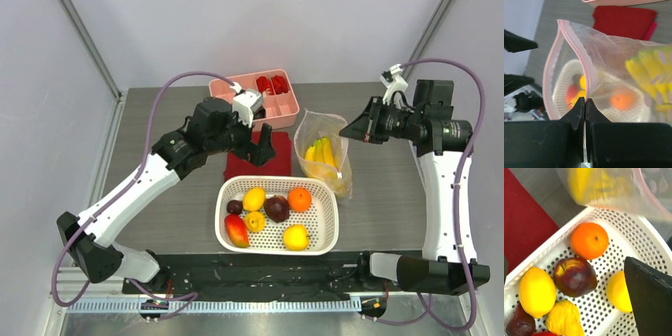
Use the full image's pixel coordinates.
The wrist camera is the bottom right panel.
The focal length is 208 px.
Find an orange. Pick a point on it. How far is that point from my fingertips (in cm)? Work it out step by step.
Where the fingertips would meet: pixel (564, 259), depth ≈ 14.9 cm
Orange: pixel (590, 240), depth ≈ 38.9 cm
Forward = object depth - fingertip depth = 38.9 - 14.9 = 24.0 cm
Right of the fingertips ≈ 4.2 cm
Down from the fingertips ≈ -0.7 cm
Total distance = sqrt(forward^2 + right^2 + down^2) = sqrt(24.0^2 + 4.2^2 + (-0.7)^2) = 24.4 cm
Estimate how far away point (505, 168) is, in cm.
42.2
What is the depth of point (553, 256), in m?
0.432
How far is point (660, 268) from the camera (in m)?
0.437
